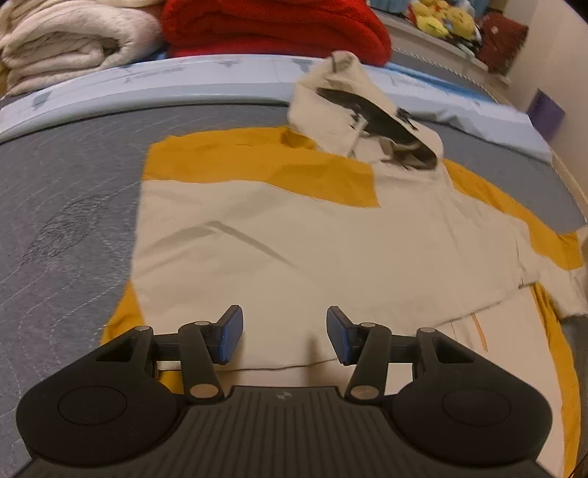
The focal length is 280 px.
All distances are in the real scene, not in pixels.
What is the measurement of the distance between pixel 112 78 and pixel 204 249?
0.496 metres

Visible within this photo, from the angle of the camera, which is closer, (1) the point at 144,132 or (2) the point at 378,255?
(2) the point at 378,255

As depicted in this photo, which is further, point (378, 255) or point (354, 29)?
point (354, 29)

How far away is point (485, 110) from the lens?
0.649 m

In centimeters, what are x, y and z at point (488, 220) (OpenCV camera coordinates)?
(31.2, -3.7, 33.9)

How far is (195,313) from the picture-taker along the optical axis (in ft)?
0.660

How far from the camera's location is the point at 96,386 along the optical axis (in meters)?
0.051

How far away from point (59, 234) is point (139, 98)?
292mm

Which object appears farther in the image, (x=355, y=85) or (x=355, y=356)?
(x=355, y=85)

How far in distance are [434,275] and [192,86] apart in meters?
0.490

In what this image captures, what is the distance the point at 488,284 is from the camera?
27.9 cm

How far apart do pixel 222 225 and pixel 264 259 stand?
5.0cm

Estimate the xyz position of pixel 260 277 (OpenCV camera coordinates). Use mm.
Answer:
(-23, 28, 234)

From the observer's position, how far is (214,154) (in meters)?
0.293

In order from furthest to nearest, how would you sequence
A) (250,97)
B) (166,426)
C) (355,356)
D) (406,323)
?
(250,97)
(406,323)
(355,356)
(166,426)

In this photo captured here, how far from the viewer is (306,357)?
0.670ft

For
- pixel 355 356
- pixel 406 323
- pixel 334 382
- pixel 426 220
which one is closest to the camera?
pixel 355 356

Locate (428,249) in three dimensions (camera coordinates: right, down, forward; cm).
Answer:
(16.4, 0.5, 28.8)

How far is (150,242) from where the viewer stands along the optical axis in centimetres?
23.2

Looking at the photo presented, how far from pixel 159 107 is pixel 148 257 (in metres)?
0.332

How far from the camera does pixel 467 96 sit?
2.249ft

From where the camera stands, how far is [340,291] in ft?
0.800

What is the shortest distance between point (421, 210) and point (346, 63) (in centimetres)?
33.9
